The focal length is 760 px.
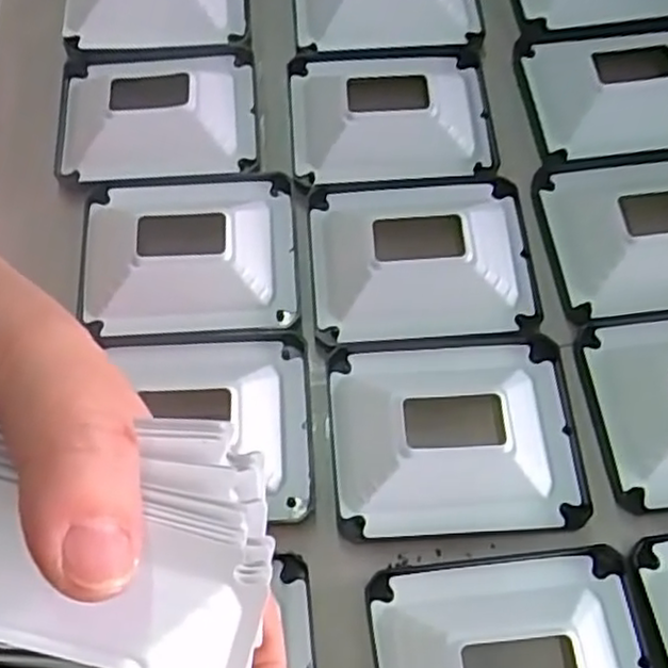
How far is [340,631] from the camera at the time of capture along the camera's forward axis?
0.221 m

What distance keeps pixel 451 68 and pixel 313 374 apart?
154 millimetres

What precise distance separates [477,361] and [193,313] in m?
0.101

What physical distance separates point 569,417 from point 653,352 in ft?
0.132

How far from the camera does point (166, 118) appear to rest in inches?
11.81

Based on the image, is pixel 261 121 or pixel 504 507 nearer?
pixel 504 507

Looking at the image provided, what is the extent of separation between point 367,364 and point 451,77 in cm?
13.9

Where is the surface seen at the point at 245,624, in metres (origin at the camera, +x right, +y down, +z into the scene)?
(-0.017, 0.057, 0.143)

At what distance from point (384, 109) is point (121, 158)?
0.103 metres

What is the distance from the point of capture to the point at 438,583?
0.228 meters

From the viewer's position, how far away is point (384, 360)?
265 millimetres

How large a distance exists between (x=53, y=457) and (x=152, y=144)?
7.71 inches

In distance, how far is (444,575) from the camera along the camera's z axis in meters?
0.229

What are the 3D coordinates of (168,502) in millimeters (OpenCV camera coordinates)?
(-32, 32, 142)

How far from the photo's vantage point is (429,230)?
0.906 feet

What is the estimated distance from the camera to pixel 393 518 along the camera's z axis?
0.237m

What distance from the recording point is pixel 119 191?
0.294 m

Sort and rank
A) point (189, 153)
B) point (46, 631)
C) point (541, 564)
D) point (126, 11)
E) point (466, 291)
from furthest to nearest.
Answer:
point (126, 11) > point (189, 153) > point (466, 291) > point (541, 564) > point (46, 631)

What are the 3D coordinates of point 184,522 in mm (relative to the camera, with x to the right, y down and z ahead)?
(-28, 36, 139)

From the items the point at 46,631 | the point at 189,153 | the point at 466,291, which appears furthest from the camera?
the point at 189,153

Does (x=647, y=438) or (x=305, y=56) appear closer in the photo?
(x=647, y=438)

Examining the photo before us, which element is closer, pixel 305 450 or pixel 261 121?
pixel 305 450

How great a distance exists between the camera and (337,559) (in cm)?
23.2
